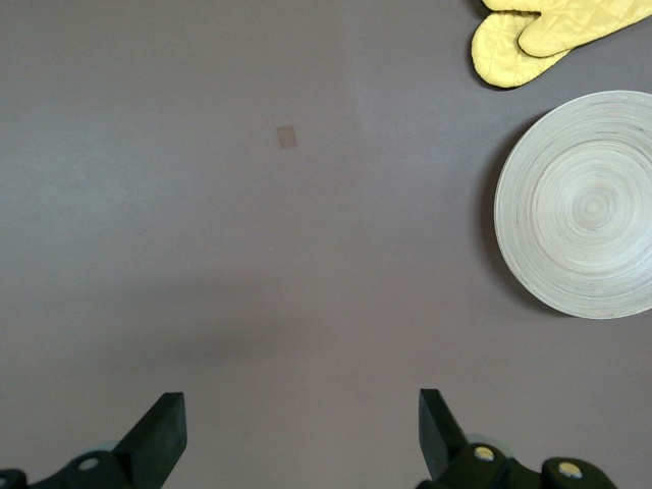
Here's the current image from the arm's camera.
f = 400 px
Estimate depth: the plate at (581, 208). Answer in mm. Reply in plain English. Around 540 mm.
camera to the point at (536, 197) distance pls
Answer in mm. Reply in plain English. Roughly 533 mm.
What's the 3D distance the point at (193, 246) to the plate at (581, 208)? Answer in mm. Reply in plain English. Approximately 544 mm.
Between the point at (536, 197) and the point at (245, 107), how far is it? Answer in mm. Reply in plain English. Roughly 415 mm.
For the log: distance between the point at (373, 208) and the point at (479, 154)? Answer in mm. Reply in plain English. Close to 164 mm.
